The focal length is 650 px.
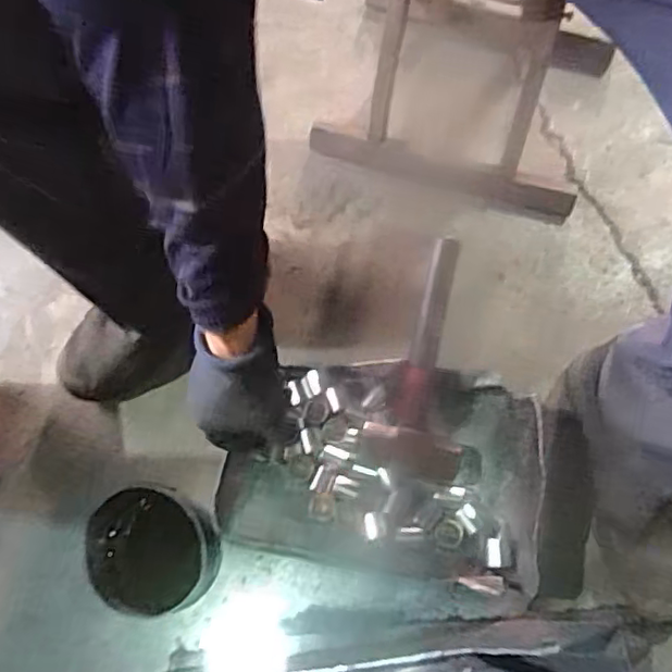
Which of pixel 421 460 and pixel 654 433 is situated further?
pixel 421 460

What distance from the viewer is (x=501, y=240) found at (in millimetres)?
771

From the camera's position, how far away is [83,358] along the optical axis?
696mm

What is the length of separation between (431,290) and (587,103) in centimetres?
34.4

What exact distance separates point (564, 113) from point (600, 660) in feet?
2.021

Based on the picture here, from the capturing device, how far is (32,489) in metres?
0.696

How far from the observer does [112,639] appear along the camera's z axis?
0.643 metres

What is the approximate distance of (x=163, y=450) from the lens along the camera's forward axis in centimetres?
70.5

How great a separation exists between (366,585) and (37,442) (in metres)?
0.389

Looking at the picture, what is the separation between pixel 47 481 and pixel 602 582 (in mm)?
584

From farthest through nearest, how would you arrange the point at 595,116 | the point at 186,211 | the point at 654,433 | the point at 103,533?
the point at 595,116 > the point at 103,533 > the point at 654,433 > the point at 186,211

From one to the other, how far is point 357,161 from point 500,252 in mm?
201

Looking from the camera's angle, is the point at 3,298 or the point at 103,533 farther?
the point at 3,298

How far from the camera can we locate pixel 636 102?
2.658 ft

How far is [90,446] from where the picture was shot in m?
0.714

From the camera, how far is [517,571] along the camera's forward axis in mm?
619

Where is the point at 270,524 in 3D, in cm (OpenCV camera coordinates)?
(-6.4, 18.6, 64.0)

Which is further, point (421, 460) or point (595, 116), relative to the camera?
point (595, 116)

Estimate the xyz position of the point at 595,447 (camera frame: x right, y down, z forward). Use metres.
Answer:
(0.262, 0.112, 0.657)

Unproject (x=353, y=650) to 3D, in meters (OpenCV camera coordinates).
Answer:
(0.017, 0.300, 0.616)

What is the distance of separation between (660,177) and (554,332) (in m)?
0.240

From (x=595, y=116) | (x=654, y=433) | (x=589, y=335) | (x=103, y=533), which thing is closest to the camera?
(x=654, y=433)

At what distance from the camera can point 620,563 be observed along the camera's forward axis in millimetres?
630
